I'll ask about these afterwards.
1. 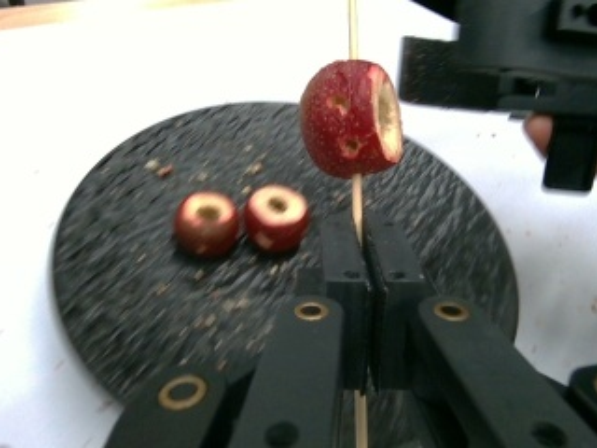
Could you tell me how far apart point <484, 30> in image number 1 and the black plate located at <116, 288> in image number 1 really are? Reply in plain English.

They're about 6.0 inches apart.

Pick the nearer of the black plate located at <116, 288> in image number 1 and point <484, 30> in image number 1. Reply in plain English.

It's point <484, 30> in image number 1.

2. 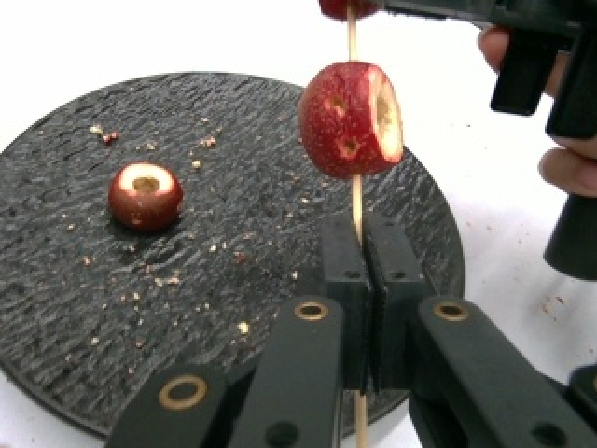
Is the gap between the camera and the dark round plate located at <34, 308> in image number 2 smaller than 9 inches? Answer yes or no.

Yes.

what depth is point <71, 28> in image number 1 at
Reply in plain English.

Point <71, 28> in image number 1 sits about 13.5 inches away.

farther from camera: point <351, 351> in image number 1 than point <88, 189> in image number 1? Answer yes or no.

No.

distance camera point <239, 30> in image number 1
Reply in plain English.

That's 15.2 inches.

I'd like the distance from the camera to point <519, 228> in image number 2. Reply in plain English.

The depth is 9.6 inches.

